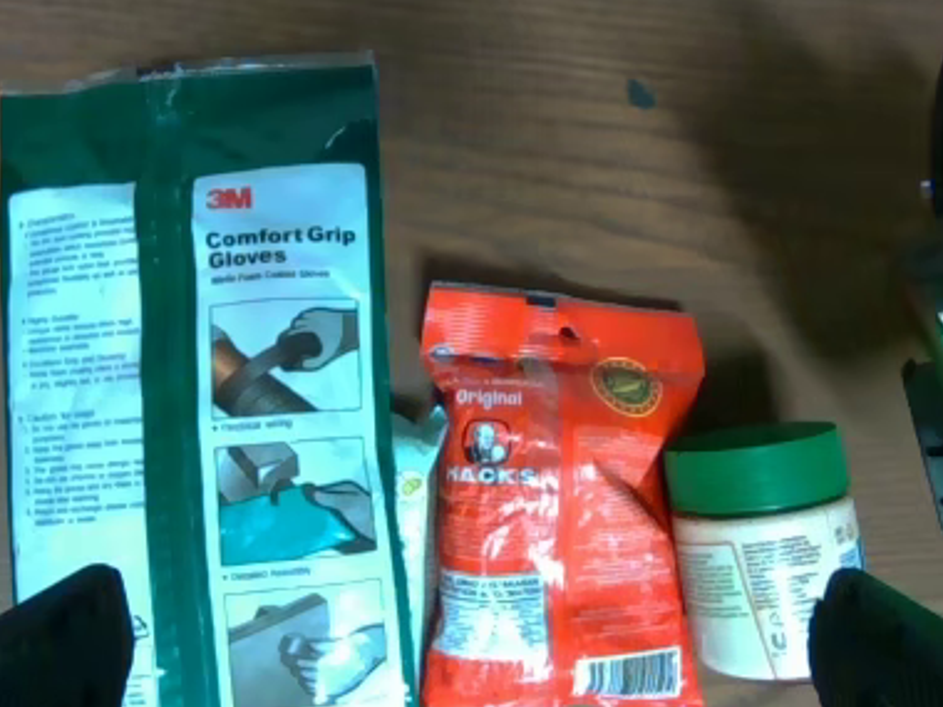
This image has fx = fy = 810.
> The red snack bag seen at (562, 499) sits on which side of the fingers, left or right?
right
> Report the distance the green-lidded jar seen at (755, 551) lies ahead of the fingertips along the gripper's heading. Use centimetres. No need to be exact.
15 cm
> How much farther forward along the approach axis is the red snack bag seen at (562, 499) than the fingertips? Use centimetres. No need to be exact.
17 cm
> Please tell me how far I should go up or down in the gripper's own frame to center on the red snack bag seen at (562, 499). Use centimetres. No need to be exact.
down: 11 cm
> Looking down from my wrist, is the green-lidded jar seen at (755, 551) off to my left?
no
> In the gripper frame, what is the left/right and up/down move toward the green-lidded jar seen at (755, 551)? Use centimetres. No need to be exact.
right: 10 cm, down: 12 cm
